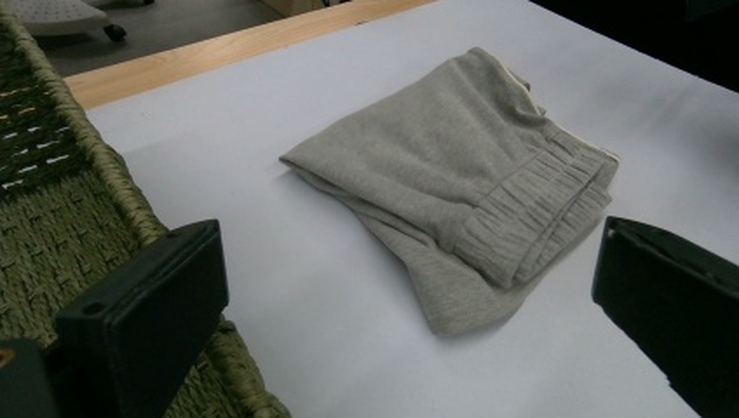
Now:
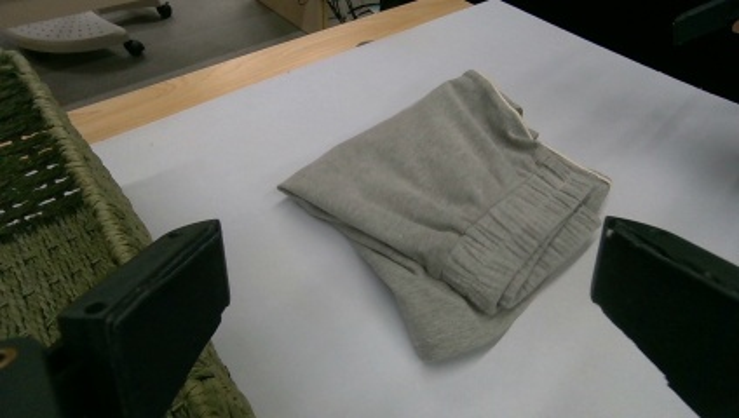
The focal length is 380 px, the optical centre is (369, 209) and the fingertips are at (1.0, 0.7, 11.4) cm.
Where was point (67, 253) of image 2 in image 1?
[50, 223]
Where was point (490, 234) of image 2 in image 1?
[503, 206]
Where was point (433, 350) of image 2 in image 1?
[448, 324]
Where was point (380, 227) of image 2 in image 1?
[390, 198]
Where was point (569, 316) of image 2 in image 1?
[582, 291]
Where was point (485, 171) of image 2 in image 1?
[495, 145]
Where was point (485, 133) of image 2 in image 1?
[492, 109]
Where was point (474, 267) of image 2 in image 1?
[490, 239]
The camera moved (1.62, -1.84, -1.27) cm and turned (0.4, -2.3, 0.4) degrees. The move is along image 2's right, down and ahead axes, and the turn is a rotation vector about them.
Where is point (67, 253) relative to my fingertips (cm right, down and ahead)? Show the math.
Match in image 1: (50, 223)
Lens distortion: small
Corrected for the turn = (50, 223) rotated by (-0.4, 2.3, -0.4) degrees = (75, 227)
Parallax in y = 227 − 253 = -26 px
Pixels from centre = 227 − 209 = 18 px
Depth = (focal length × move down − pixels from centre × move ahead) ÷ parallax = (380 × (-1.84) − 18 × (-1.27)) ÷ (-26) = (-699.2 − (-22.86)) ÷ (-26) = -676.34 ÷ (-26) = 26.0 cm
Right of the camera ≈ -21.0 cm
Down from the camera ≈ 3.1 cm
From the fingertips = (right, down, depth) − fingertips = (-21.0, 3.1, 26.0) − (1.0, 0.7, 11.4) = (-22.0, 2.4, 14.6) cm
Between the fingers? no
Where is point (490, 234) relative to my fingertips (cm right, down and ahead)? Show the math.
Match in image 1: (503, 206)
Lens distortion: small
Corrected for the turn = (503, 206) rotated by (-0.4, 2.3, -0.4) degrees = (520, 208)
Parallax in x = 520 − 490 = 30 px
Pixels from centre = 520 − 369 = 151 px
Depth = (focal length × move right − pixels from centre × move ahead) ÷ parallax = (380 × 1.62 − 151 × (-1.27)) ÷ 30 = (615.6 − (-191.77)) ÷ 30 = 807.37 ÷ 30 = 26.9 cm
Right of the camera = (x − centre x) × depth ÷ focal length = (490 − 369) × 26.9 ÷ 380 = 8.6 cm
Down from the camera = (y − centre y) × depth ÷ focal length = (234 − 209) × 26.9 ÷ 380 = 1.8 cm
From the fingertips = (right, down, depth) − fingertips = (8.6, 1.8, 26.9) − (1.0, 0.7, 11.4) = (7.6, 1.1, 15.5) cm
Between the fingers? no
